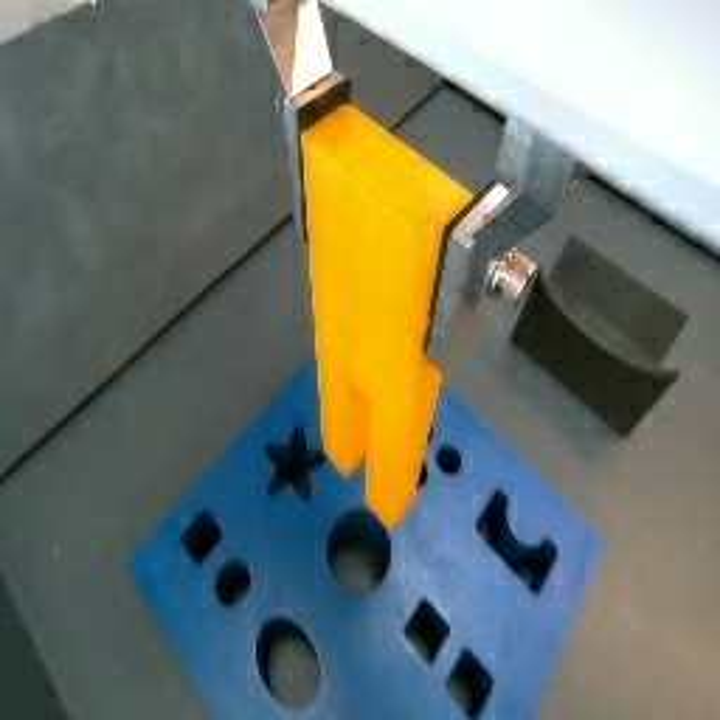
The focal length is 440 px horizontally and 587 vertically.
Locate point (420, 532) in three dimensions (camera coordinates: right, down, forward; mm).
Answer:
(46, 85, 293)

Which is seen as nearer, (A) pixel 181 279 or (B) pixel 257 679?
(B) pixel 257 679

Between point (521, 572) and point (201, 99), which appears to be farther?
point (201, 99)

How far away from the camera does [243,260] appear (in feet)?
1.517

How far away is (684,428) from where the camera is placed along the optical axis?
387 millimetres

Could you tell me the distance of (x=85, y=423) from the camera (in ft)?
1.237

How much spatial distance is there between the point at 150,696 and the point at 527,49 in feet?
1.124

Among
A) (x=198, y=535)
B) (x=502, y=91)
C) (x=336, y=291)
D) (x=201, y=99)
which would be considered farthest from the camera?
(x=201, y=99)

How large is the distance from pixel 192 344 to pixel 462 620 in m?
0.293

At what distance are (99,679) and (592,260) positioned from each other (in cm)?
49.0

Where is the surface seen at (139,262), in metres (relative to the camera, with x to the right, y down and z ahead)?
(-0.194, -0.069, 0.399)

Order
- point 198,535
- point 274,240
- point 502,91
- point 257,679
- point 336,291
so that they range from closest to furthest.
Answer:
point 502,91 < point 336,291 < point 257,679 < point 198,535 < point 274,240

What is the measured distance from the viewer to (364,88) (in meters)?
0.542

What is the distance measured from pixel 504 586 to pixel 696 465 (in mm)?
221

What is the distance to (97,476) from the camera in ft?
1.170

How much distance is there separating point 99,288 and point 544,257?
17.34 inches

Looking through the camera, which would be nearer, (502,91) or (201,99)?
(502,91)

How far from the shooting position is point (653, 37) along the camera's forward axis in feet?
0.206

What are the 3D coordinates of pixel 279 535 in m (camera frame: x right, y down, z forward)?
(-0.047, 0.085, 0.290)

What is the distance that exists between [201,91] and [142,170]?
83 millimetres

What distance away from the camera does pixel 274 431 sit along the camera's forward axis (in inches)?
12.70

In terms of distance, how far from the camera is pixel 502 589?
0.914 feet

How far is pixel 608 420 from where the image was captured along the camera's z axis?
15.13 inches
